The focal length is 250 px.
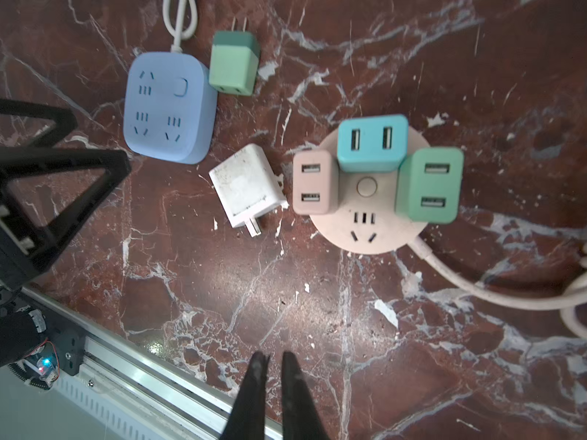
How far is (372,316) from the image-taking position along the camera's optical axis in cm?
23.8

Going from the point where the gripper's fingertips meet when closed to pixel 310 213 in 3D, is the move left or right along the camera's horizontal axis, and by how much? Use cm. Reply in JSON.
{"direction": "right", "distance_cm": 2.1}

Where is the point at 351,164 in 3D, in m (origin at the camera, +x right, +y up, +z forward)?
(0.037, 0.034, 0.167)

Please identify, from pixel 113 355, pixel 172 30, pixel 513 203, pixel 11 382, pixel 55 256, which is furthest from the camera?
pixel 11 382

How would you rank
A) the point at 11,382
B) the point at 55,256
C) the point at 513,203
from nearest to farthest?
the point at 55,256
the point at 513,203
the point at 11,382

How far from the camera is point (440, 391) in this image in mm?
228

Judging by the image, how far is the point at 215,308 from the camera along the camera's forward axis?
278 millimetres

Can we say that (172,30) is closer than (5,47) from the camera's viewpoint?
Yes

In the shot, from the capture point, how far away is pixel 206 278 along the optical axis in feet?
0.913

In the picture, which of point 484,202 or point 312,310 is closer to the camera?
point 484,202

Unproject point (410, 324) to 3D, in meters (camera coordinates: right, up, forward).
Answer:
(0.102, -0.087, 0.230)

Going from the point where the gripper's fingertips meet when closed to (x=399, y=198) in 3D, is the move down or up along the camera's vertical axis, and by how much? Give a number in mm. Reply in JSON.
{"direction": "up", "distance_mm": 64}

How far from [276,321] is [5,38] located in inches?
22.03

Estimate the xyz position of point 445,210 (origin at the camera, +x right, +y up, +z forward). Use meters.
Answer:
(0.085, 0.005, 0.150)

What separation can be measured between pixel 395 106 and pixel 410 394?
0.239 m

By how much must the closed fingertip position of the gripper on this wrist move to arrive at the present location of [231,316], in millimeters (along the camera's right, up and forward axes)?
(-61, -51, 180)

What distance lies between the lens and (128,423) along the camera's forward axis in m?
0.319

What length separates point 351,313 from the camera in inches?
9.53

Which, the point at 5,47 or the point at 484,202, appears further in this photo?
the point at 5,47

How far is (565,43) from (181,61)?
0.303 metres

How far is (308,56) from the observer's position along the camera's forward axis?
236 millimetres

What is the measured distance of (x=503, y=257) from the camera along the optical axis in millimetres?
211

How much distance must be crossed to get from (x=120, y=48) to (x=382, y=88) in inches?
12.21

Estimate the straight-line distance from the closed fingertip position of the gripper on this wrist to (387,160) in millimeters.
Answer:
125

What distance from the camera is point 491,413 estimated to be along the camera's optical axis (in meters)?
0.220

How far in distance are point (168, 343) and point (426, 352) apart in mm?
285

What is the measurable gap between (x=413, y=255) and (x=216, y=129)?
0.227 meters
